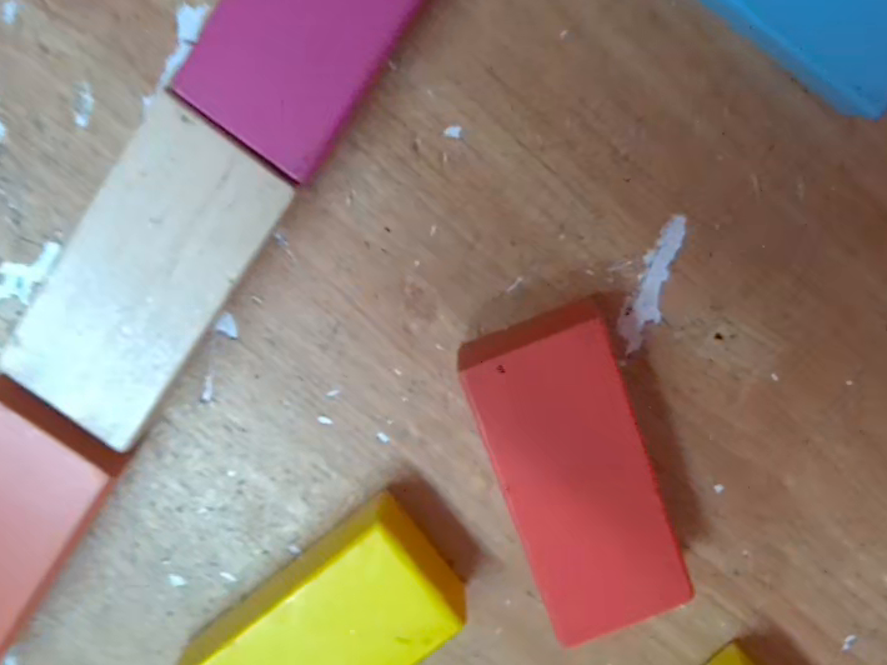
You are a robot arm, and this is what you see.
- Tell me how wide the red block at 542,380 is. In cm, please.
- 2.9 centimetres
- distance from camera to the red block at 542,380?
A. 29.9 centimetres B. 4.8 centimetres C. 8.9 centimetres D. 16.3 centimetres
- D. 16.3 centimetres
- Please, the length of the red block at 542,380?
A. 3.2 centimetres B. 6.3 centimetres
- B. 6.3 centimetres
